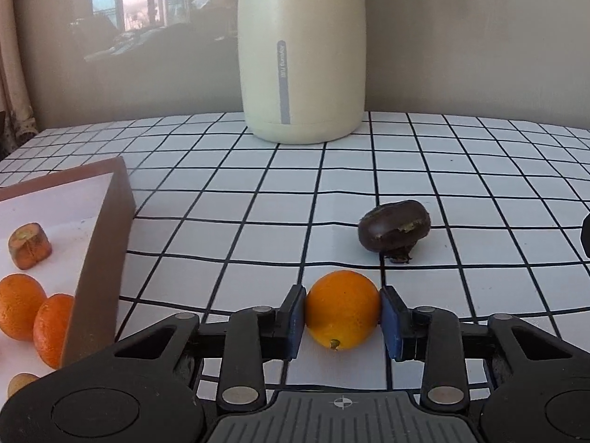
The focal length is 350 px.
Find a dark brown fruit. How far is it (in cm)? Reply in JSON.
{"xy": [394, 225], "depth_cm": 18.6}
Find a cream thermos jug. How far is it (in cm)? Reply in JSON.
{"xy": [304, 26], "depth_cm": 27.2}
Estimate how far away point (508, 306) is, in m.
0.17
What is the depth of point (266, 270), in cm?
19.6
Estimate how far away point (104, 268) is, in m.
0.15
